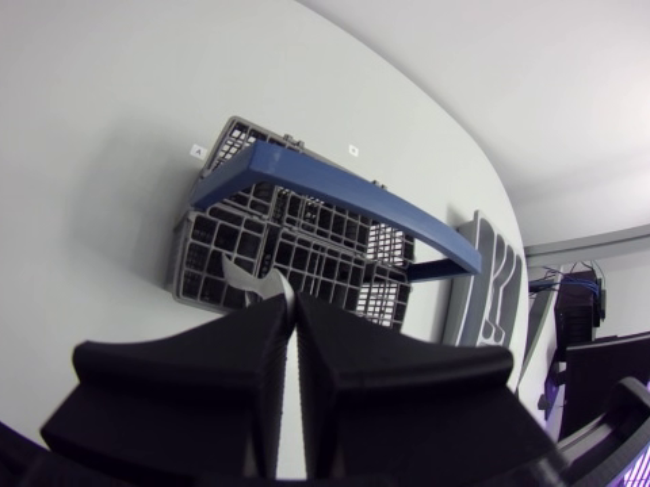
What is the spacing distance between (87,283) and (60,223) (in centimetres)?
6.8

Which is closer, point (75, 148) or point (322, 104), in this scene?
point (75, 148)

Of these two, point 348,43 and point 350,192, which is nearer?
point 350,192

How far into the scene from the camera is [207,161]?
0.678 ft

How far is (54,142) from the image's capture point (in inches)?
8.62

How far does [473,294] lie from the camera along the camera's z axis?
22.68 inches

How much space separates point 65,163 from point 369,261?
0.328m

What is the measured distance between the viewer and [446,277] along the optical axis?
0.265 metres

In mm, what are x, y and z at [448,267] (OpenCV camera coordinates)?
(112, 22, 261)

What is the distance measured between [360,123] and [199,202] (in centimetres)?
36.4

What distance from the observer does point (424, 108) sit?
59.9cm

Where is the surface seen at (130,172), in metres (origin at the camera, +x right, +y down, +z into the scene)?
(-0.204, -0.073, 0.271)

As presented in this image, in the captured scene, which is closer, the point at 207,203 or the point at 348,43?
the point at 207,203

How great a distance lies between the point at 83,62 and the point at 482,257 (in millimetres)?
758

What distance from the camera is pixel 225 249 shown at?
0.208 meters

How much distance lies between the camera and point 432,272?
0.277 m

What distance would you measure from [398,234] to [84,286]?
325 mm

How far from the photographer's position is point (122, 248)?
0.261 m

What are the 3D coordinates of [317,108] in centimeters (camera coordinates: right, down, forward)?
(-0.8, -20.0, 42.6)

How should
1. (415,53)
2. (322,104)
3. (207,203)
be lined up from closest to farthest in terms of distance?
(207,203), (322,104), (415,53)

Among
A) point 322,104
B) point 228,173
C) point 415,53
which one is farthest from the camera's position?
point 415,53

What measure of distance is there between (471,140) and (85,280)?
85.0 centimetres

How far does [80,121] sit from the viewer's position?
0.237 metres
